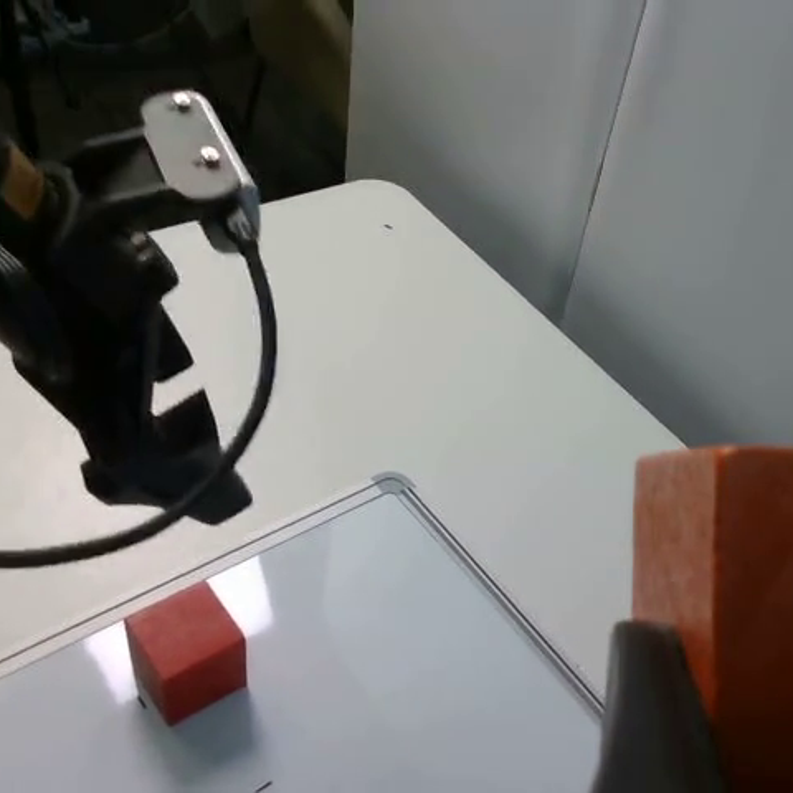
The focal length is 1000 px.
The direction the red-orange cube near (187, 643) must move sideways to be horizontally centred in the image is right.
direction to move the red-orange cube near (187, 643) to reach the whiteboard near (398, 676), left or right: right
